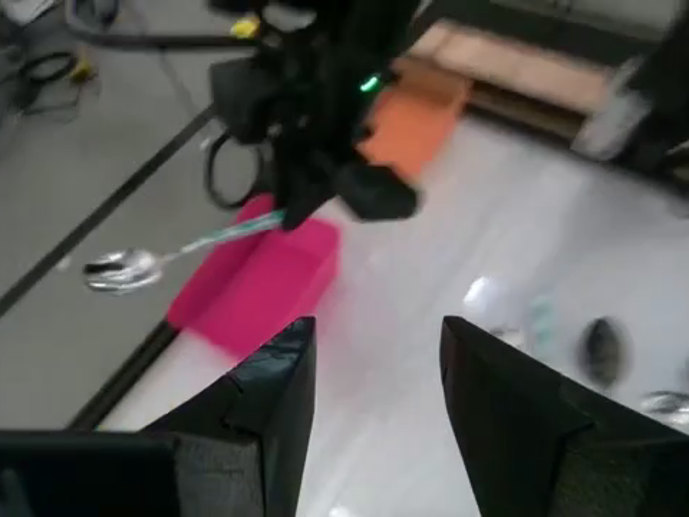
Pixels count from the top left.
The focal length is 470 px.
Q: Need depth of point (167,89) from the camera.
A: 2.165 m
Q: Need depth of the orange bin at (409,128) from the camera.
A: 0.685 m
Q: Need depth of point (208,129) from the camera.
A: 1.995 m
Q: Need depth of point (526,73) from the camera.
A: 0.717 m
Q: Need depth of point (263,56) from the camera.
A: 0.283 m
